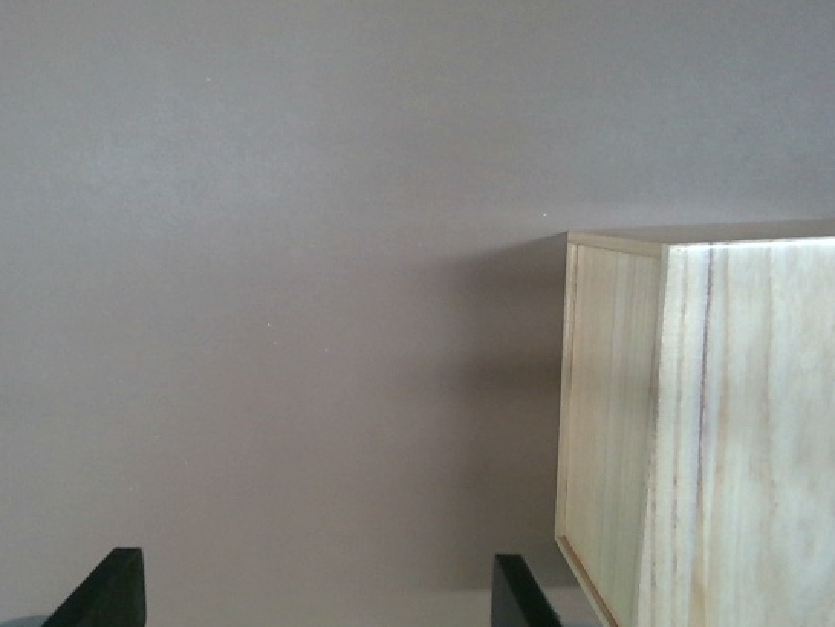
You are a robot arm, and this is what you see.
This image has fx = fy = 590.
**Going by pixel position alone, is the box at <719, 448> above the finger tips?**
Yes.

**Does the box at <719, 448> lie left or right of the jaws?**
Confirmed: right.

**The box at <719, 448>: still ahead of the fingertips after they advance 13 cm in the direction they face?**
Yes

